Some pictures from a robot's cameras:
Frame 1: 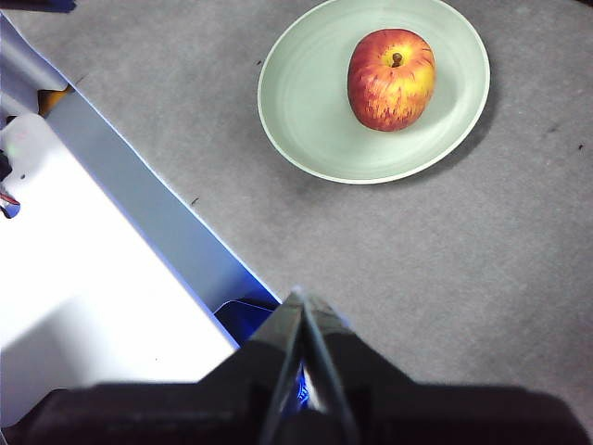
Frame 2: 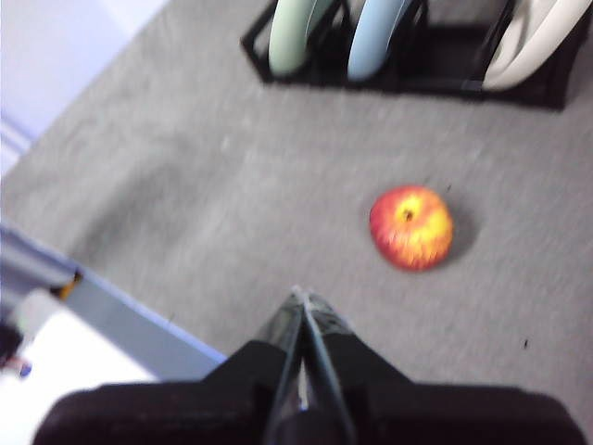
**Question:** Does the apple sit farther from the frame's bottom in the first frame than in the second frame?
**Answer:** Yes.

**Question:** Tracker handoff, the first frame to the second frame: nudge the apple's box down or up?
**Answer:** Down.

